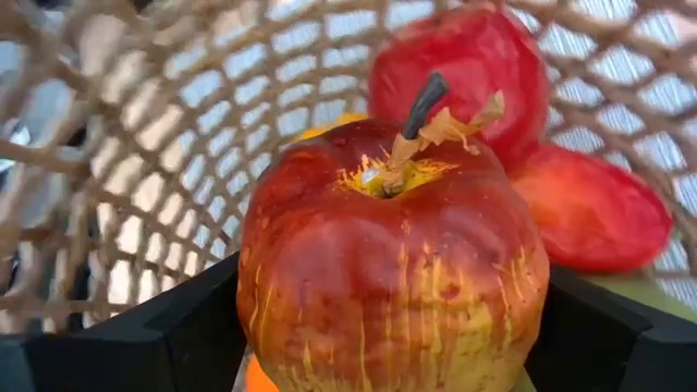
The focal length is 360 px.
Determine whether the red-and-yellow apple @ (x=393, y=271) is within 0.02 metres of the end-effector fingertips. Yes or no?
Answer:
no
